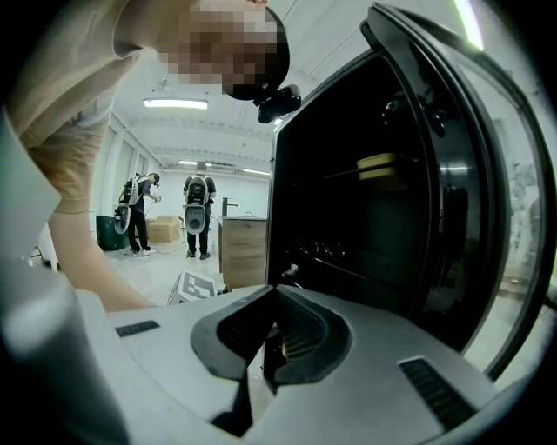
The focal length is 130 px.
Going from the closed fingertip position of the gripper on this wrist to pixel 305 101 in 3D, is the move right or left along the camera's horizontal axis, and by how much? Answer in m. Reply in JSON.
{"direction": "right", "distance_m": 0.078}

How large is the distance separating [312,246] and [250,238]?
722mm

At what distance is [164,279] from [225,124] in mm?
4128

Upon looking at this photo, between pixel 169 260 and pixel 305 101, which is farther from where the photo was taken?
pixel 169 260

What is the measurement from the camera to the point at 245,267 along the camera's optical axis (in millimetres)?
1015

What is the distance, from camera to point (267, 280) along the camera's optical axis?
1.254ft

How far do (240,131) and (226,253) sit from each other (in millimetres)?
4090

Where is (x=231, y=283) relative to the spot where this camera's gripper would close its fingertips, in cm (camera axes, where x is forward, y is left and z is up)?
(85.5, 36.3, -46.5)

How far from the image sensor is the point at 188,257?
2207 millimetres

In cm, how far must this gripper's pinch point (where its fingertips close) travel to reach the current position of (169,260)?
277.1

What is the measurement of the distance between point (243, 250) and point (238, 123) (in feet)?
12.97

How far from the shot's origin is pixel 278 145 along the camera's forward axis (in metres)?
0.37

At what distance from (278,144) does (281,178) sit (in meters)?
0.11

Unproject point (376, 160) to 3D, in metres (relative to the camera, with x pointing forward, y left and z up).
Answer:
(0.247, -0.226, 0.136)

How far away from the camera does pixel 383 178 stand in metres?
0.25

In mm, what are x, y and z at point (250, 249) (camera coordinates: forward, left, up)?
(1029, 225, -240)

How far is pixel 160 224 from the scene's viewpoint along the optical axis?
3117 mm

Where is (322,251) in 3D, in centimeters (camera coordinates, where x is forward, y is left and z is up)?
(38.1, -13.4, -9.8)

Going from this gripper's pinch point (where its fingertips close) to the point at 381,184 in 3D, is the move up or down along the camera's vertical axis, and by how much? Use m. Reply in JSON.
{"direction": "up", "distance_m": 0.143}

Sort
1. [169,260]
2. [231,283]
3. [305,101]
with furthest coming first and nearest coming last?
[169,260] > [231,283] > [305,101]

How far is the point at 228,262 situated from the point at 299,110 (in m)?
1.01

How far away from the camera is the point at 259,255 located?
1070mm

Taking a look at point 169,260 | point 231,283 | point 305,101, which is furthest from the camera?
point 169,260

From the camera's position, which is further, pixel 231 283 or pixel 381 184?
pixel 231 283

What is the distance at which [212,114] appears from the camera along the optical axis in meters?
2.73

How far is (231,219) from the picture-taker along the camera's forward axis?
958 mm
